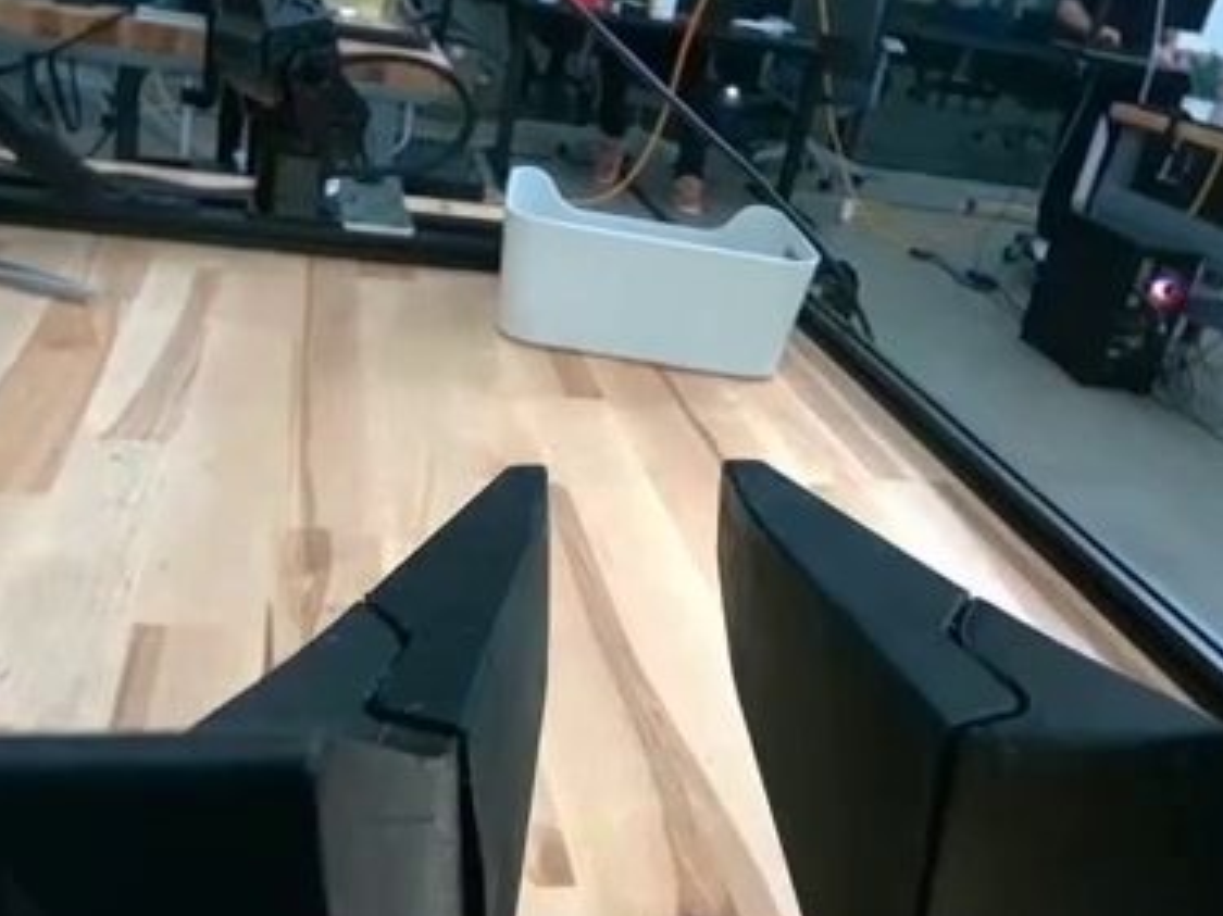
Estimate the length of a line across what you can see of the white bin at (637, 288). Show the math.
Physical size: about 18.3 cm
Edges: (504, 251), (803, 300)
Apparent size = sqrt((803 - 504)^2 + (300 - 251)^2) = 303 px
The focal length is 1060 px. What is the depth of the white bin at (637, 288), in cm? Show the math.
Depth = focal length * physical size / apparent size = 1060 * 18.3 / 303 = 64.0 cm
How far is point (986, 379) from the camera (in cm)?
335.5
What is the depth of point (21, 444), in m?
0.450
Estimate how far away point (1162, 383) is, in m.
3.445
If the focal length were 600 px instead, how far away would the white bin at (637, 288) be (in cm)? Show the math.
Depth = focal length * physical size / apparent size = 600 * 18.3 / 303 = 36.2 cm
